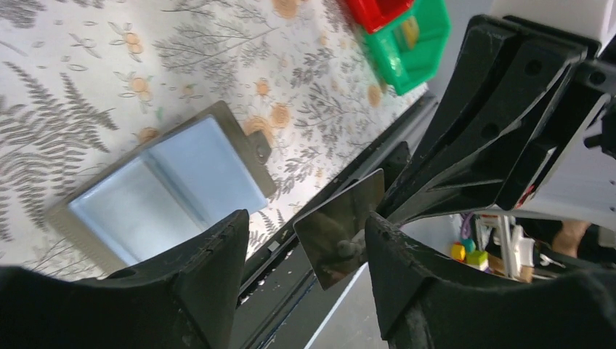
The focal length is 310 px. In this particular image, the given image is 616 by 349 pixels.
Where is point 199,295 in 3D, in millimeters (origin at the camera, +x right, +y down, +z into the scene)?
(-29, 31, 82)

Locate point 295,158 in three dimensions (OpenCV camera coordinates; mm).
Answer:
(-18, -24, 387)

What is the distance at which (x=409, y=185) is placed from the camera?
0.178 m

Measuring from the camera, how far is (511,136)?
0.551 ft

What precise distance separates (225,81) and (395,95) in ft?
1.209

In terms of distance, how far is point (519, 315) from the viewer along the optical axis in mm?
44

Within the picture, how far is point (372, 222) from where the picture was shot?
0.130m

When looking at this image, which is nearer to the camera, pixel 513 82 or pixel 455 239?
pixel 513 82

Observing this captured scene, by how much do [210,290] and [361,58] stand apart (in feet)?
1.561

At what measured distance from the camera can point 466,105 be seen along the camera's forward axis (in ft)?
0.542

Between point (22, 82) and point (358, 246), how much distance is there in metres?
0.241

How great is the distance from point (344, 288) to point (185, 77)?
13.67 inches

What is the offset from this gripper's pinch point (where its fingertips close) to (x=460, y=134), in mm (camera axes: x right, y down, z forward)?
(86, -43, 24)

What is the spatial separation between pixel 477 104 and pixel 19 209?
0.286 metres

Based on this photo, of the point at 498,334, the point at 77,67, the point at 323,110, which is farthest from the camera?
the point at 323,110

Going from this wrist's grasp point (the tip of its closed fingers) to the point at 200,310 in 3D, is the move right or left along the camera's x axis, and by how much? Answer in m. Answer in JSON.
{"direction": "left", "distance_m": 0.027}

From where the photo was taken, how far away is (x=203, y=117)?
23.7 centimetres

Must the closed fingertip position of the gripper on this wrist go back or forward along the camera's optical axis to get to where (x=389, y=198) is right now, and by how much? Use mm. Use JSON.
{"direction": "forward", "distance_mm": 33}

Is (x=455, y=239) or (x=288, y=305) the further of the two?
(x=455, y=239)

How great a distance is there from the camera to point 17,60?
0.200m

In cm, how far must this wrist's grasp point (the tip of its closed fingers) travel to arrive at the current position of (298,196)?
24.3

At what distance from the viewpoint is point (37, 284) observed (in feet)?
0.124

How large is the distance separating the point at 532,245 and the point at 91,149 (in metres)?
1.542

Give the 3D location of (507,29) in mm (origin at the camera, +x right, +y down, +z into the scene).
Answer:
(99, -75, 155)

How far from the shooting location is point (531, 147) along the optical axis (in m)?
0.167

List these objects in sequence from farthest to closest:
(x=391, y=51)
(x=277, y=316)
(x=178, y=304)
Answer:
(x=391, y=51)
(x=277, y=316)
(x=178, y=304)

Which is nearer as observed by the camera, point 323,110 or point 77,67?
point 77,67
